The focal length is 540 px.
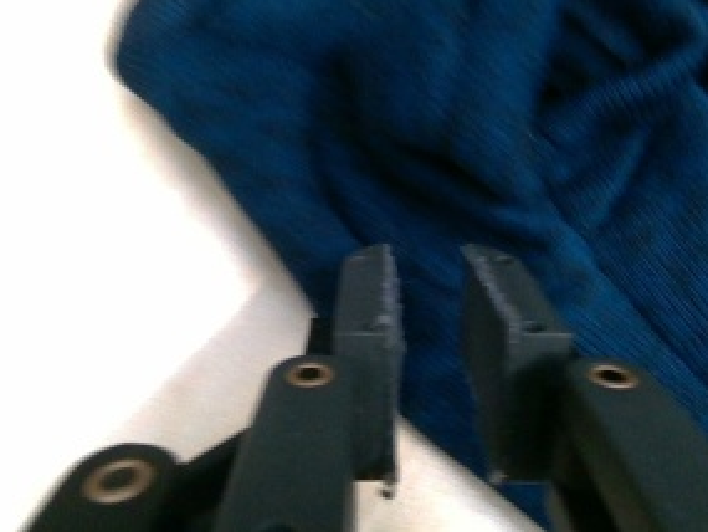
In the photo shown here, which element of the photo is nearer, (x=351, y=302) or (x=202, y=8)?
(x=351, y=302)

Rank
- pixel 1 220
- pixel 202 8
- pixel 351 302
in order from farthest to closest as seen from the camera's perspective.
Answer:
pixel 1 220
pixel 202 8
pixel 351 302

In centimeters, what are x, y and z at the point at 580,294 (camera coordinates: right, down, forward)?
(5.2, 0.7, 12.0)

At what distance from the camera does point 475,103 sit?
0.377 feet

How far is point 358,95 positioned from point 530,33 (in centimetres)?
4.4

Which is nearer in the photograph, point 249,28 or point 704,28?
point 249,28

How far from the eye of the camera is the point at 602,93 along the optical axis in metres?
0.140

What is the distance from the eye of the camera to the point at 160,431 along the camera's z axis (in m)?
0.122

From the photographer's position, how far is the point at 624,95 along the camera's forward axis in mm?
141

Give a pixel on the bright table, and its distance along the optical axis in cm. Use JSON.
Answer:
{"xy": [3, 229], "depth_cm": 13.3}

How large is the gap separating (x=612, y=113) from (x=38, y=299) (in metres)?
0.151

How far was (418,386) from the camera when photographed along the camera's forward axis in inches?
4.22

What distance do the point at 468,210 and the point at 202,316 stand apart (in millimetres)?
67

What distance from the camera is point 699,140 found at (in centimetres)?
14.4

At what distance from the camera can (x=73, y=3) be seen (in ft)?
0.507

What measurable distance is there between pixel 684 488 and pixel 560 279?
0.239 ft

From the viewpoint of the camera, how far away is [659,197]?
13.7 cm

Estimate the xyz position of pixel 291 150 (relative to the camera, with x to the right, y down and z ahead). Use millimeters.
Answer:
(-13, -25, 116)
